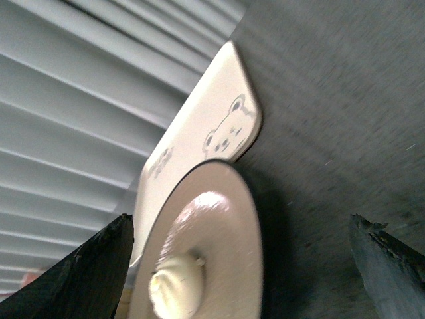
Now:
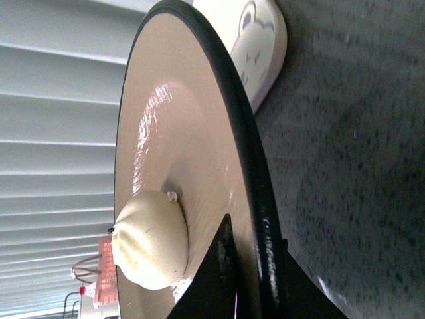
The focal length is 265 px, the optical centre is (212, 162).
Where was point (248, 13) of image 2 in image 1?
[237, 103]
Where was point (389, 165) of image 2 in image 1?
[306, 203]
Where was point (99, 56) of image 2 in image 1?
[107, 97]
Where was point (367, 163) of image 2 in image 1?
[296, 202]
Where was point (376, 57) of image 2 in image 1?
[308, 145]
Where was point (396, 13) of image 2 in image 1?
[319, 126]
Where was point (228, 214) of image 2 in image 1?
moved
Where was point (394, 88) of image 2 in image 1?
[314, 163]
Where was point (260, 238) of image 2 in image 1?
on the gripper
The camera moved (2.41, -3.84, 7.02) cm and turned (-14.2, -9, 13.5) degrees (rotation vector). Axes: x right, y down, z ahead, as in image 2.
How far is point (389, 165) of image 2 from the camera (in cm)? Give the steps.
Same point in image 1: (306, 203)
Lens distortion: small
Corrected for the turn = (306, 203) rotated by (14.2, 9, -13.5) degrees = (356, 108)
Disparity in y = 108 − 165 = -57 px
Pixels from centre = 108 − 162 = -54 px
Depth = (focal length × move down − pixels from centre × move ahead) / disparity = (265 × (-3.84) − (-54) × 7.02) / (-57) = (-1017.6 − (-379.08)) / (-57) = -638.52 / (-57) = 11.2 cm
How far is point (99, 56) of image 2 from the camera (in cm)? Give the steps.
Same point in image 1: (107, 97)
Lens distortion: small
Corrected for the turn = (107, 97) rotated by (14.2, 9, -13.5) degrees = (126, 51)
Disparity in x = 126 − 99 = 27 px
Pixels from centre = 126 − 212 = -86 px
Depth = (focal length × move right − pixels from centre × move ahead) / disparity = (265 × 2.41 − (-86) × 7.02) / 27 = (638.65 − (-603.72)) / 27 = 1242.37 / 27 = 46.0 cm
